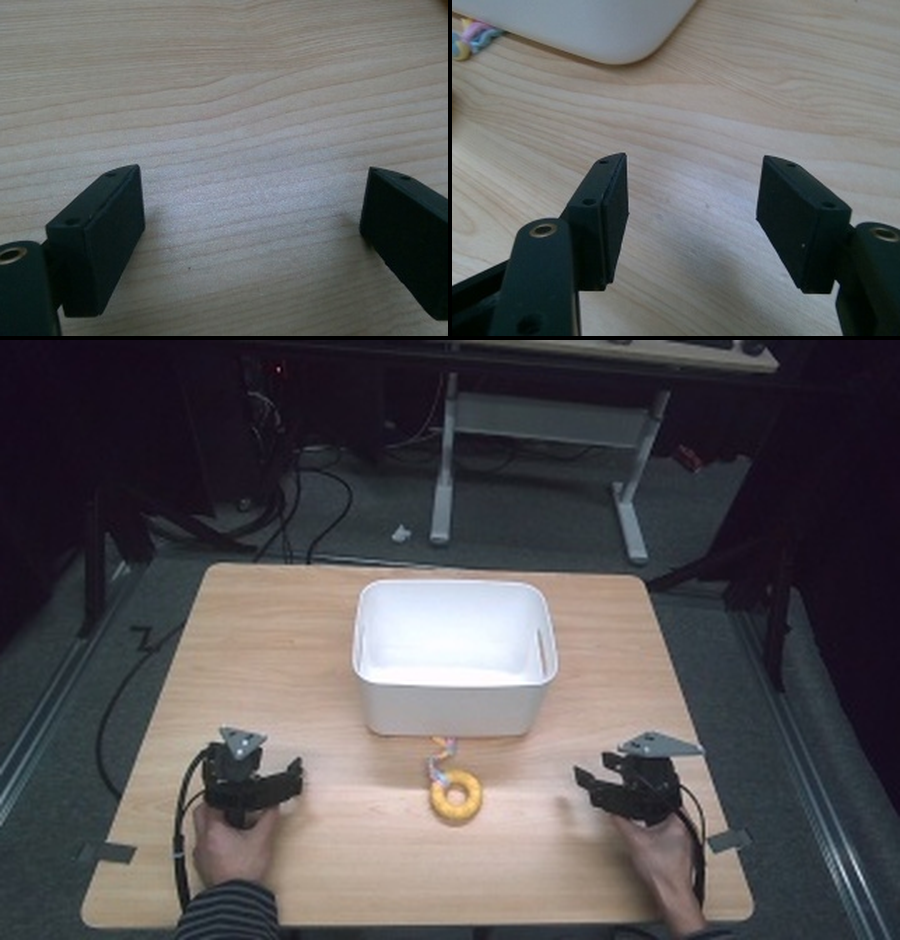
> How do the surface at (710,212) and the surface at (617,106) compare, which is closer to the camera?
surface at (710,212)
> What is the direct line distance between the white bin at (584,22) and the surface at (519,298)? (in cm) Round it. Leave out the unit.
14
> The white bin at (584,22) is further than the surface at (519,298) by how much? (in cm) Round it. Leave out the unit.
10
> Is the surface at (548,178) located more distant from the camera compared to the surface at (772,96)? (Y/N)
N
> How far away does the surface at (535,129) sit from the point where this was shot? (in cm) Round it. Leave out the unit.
17
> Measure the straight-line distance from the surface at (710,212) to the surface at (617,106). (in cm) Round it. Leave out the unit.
8
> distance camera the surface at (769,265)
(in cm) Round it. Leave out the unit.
13
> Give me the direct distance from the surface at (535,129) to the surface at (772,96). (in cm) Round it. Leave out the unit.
14
